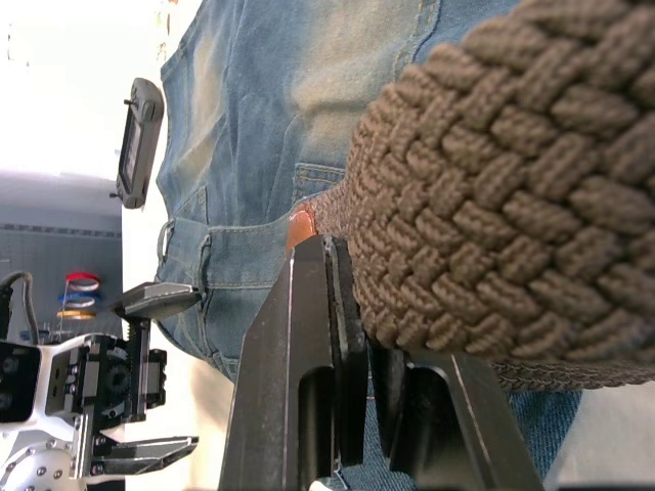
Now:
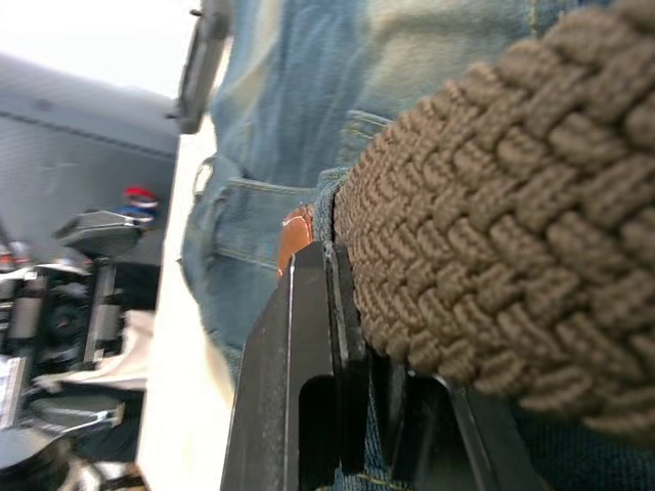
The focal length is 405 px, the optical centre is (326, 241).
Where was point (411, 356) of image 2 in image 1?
on the gripper
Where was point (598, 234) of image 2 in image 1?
on the gripper
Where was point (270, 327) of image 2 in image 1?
on the gripper
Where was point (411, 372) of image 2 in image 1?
on the gripper
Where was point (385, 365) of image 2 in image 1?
on the gripper
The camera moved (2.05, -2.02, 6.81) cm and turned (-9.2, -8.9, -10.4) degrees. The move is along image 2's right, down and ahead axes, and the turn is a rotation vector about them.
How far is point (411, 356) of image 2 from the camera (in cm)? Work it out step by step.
Same point in image 1: it moves with the camera, so can't triangulate
Estimated depth ≈ 5.7 cm
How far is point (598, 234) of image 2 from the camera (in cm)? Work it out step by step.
Same point in image 1: it moves with the camera, so can't triangulate
Estimated depth ≈ 4.5 cm
